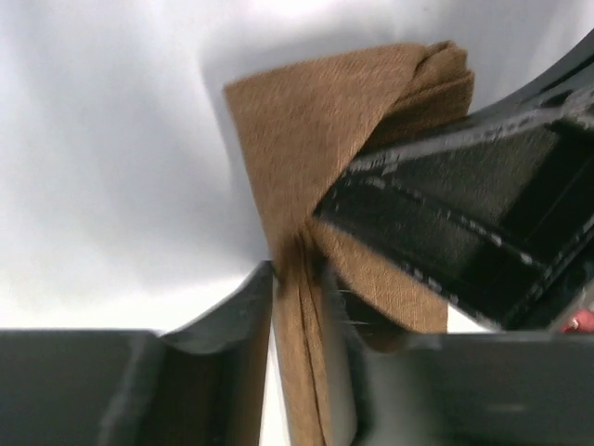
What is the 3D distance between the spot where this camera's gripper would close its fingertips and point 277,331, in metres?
0.030

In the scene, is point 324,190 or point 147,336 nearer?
point 147,336

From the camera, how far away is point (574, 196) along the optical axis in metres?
0.099

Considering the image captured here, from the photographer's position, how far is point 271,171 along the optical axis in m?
0.124

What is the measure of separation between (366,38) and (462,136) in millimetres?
53

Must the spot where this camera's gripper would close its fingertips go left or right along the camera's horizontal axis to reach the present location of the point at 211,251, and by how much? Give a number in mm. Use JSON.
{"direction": "left", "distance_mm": 32}

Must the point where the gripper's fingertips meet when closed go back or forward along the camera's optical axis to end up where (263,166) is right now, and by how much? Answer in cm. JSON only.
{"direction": "back", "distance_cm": 2.4}

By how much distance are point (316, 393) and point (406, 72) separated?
139mm

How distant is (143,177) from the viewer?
4.94 inches

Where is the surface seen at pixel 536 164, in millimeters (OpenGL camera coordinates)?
(66, 16, -100)

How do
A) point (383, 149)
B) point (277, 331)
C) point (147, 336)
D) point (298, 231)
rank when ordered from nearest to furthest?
point (147, 336) < point (383, 149) < point (298, 231) < point (277, 331)

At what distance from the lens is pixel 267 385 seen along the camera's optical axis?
0.183 meters

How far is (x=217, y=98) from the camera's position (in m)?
0.123

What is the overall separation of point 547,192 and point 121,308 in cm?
15.1

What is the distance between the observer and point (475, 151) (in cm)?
10.5

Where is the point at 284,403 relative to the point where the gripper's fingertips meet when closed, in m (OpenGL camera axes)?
(-0.005, -0.077, -0.040)

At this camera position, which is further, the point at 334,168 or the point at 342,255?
the point at 342,255

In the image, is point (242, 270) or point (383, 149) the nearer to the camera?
point (383, 149)

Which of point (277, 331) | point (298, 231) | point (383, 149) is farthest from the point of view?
point (277, 331)

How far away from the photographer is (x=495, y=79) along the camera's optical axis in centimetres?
15.3

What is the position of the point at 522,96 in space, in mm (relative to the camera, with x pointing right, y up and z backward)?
(67, 37, -108)

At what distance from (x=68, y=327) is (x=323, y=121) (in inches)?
4.82

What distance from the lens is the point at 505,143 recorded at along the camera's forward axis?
0.101m

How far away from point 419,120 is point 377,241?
0.052 meters

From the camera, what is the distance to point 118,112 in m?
0.115

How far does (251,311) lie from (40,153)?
8.2 cm

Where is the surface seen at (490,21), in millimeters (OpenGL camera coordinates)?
(75, 78, -141)
